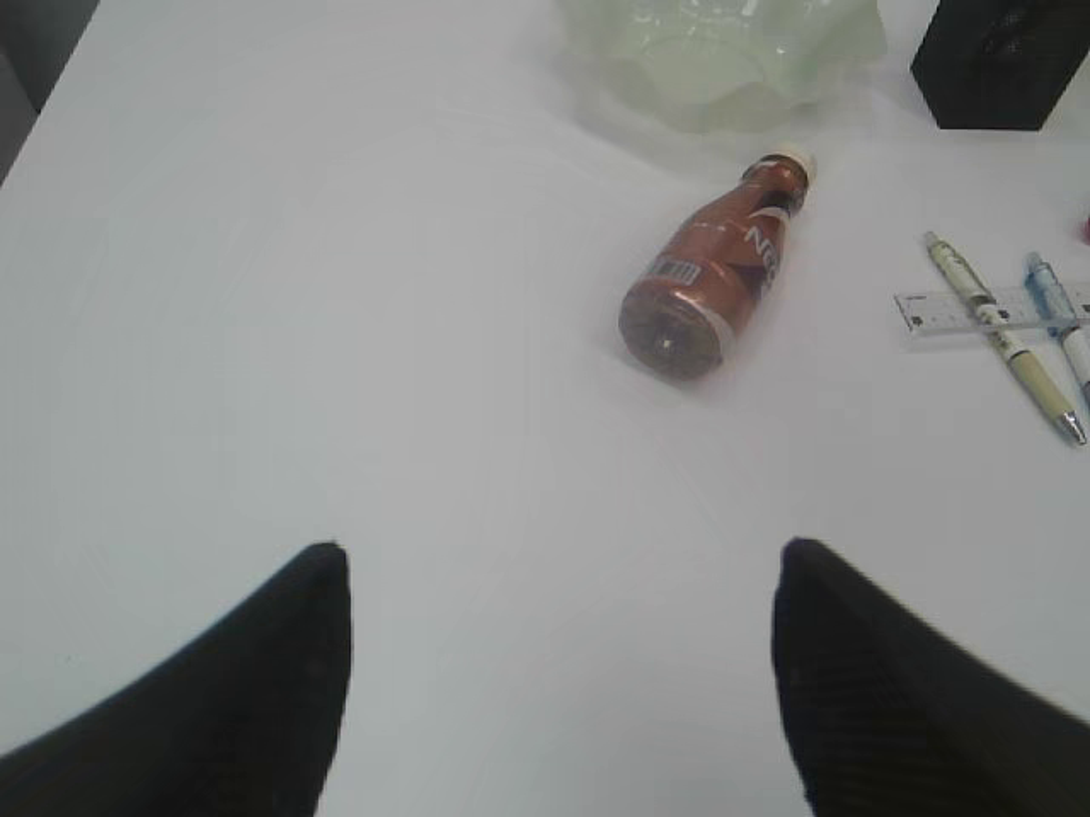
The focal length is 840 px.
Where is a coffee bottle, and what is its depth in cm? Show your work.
Position in the image: (716, 283)
Edges: (675, 233), (765, 291)
Size in the image = √((765 − 675)² + (291 − 233)²) = 107 px
Real size ≈ 5.3 cm
Depth = focal length × real size / size in the image = 840 × 5.3 / 107 = 41.6 cm
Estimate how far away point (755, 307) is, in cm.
41.4
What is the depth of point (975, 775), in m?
0.067
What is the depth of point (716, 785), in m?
0.313
